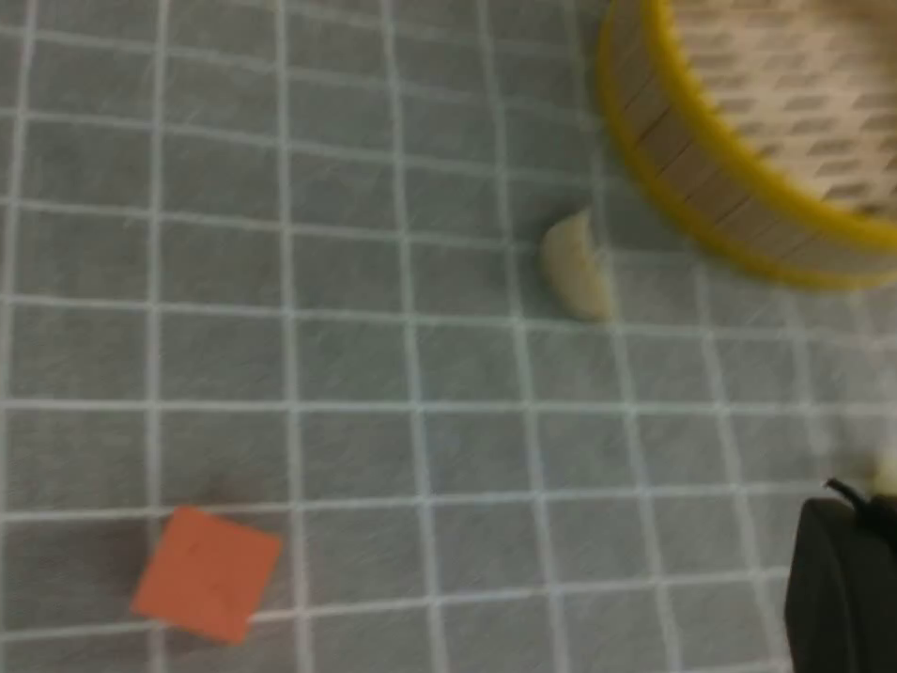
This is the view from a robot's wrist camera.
Q: Teleop here, how wide is the orange cube so I can set the jaws? In meters, please. Number only.
A: 0.035
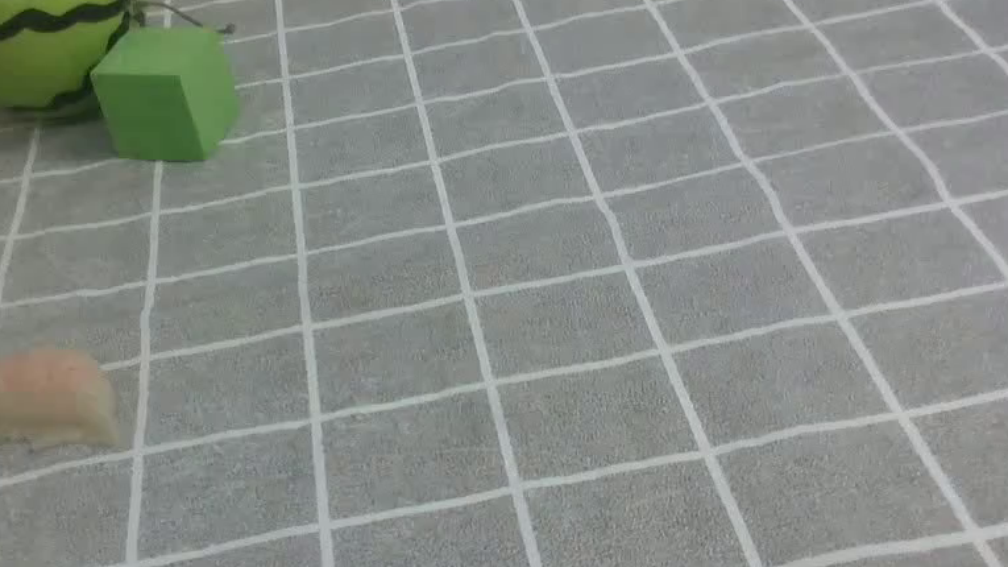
Q: Teleop here, how wide is the green cube so I can set the jaws? In meters, please. Number only.
A: 0.049
